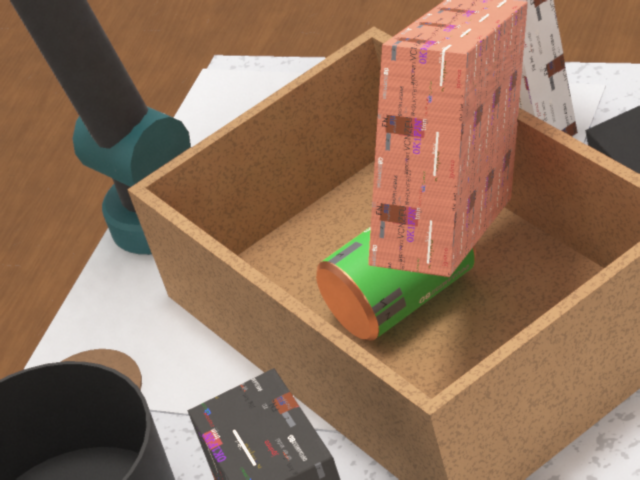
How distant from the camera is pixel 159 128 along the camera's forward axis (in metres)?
1.679

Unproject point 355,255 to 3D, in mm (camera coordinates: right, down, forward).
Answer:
(27, 12, 1564)

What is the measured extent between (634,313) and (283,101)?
0.373 meters

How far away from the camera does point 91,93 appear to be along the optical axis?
1634 mm

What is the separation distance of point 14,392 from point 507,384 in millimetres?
387

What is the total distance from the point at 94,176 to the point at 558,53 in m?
1.302

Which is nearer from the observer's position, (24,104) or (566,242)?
(566,242)

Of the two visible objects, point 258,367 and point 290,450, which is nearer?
point 290,450

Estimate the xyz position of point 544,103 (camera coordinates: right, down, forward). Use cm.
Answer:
(18.8, -11.4, 169.2)

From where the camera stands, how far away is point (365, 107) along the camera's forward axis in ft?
5.676

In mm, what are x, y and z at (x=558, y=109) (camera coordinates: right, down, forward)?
(201, -110, 1705)

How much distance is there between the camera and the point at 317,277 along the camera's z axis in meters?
1.594

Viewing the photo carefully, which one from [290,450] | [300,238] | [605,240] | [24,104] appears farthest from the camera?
[24,104]

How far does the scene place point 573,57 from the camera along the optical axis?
2.820 m

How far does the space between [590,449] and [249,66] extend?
612 mm

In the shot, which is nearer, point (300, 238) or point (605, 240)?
point (605, 240)

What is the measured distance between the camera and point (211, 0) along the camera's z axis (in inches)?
123.41

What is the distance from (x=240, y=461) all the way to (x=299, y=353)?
0.199 metres

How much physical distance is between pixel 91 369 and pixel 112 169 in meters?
0.231

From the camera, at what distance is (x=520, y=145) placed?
159.5 centimetres

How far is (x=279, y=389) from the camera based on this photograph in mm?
1362

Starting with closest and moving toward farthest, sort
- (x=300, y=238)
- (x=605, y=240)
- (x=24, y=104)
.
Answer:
(x=605, y=240) < (x=300, y=238) < (x=24, y=104)

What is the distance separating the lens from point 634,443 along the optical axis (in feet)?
4.804
